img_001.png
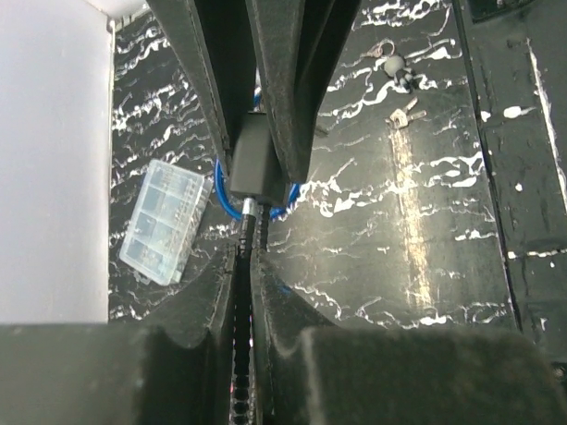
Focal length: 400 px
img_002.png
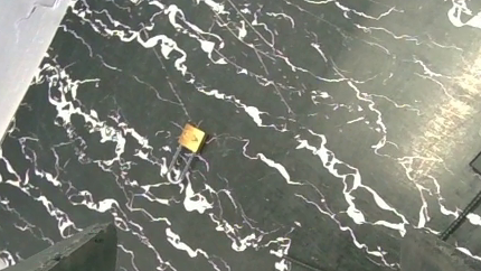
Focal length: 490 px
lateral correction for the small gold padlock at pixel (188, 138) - Left.
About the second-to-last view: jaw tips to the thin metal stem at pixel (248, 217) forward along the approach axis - 0.8 centimeters.
